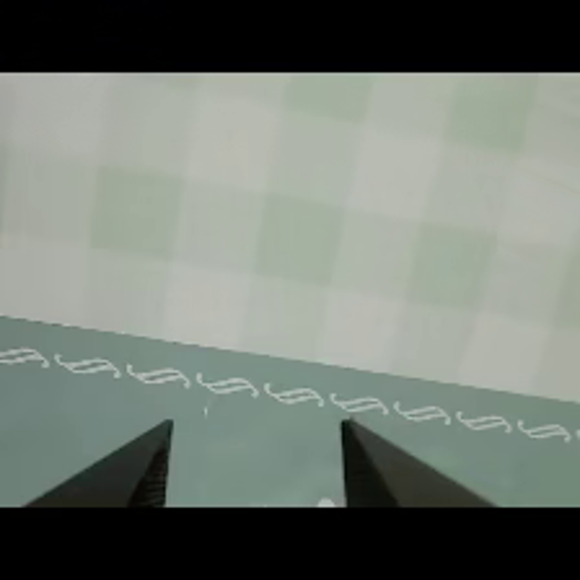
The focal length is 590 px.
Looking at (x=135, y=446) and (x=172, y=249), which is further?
(x=172, y=249)

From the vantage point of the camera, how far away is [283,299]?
296 mm

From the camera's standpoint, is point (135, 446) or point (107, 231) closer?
point (135, 446)

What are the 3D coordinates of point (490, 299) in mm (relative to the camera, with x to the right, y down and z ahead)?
(123, -13, 306)

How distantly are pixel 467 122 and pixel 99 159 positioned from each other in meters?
0.18

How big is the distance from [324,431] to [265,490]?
0.150 feet

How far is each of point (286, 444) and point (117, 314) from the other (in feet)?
0.36

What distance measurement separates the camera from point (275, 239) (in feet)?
0.95

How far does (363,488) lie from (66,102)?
21.2 centimetres

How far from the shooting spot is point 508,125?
0.29m

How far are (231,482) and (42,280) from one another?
142 mm

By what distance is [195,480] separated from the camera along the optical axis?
314 mm

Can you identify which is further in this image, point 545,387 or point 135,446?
point 545,387

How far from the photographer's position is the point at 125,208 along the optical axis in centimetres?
28.1

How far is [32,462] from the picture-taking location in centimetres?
30.4

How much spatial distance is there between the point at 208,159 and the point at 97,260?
2.82 inches

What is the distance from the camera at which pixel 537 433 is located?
0.32 meters

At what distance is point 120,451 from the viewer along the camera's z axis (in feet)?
0.54

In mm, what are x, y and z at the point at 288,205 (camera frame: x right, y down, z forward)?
(18, -57, 287)

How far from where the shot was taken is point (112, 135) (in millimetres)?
274

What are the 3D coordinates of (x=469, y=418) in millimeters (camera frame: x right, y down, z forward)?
(117, 51, 319)
